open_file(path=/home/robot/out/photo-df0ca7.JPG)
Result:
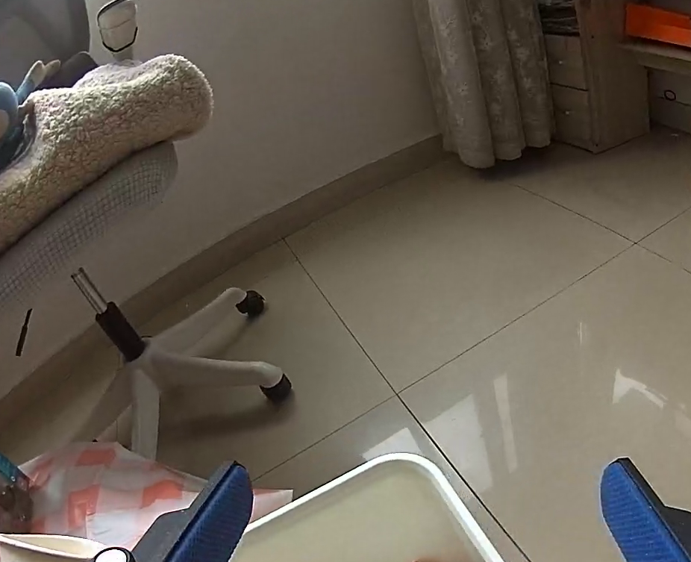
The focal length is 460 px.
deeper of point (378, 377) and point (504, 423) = point (378, 377)
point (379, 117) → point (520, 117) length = 42.1 centimetres
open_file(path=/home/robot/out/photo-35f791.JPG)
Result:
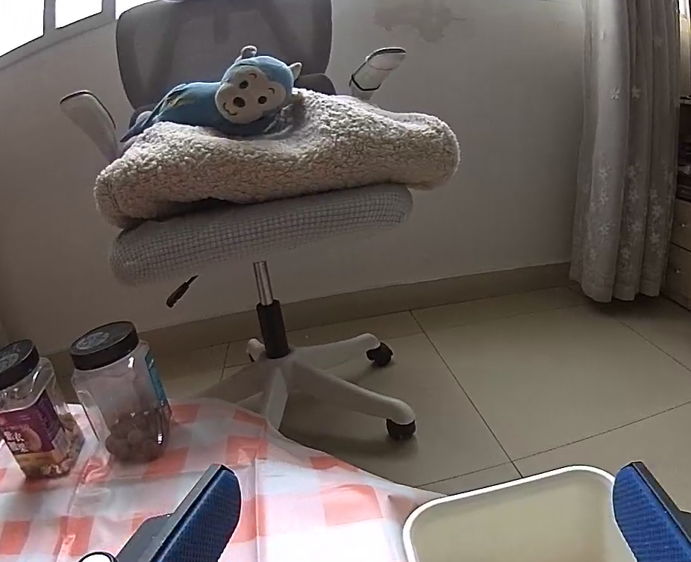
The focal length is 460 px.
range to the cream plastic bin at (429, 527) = 39.4 centimetres
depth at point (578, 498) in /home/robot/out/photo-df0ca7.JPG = 49.4 centimetres
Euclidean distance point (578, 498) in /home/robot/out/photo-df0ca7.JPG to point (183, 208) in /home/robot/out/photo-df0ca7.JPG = 119.4 centimetres
